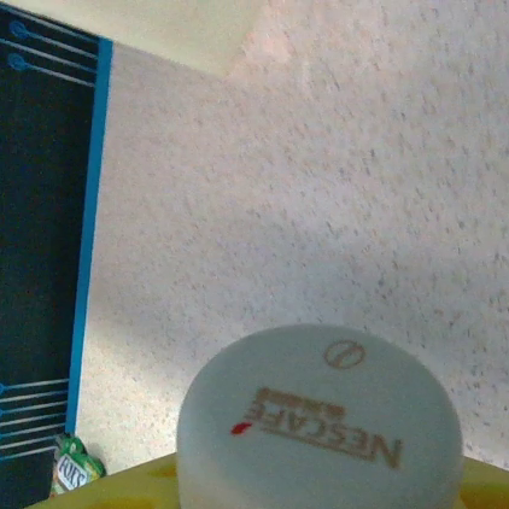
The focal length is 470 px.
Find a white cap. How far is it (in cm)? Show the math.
Location: (320, 458)
Endpoints: (179, 452), (461, 452)
Size in the image = 461 − 179 = 282 px
Real size ≈ 3.6 cm
Distance = focal length × real size / size in the image = 470 × 3.6 / 282 = 6.0 cm
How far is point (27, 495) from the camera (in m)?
0.71
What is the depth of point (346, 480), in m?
0.05
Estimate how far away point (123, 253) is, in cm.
55.8
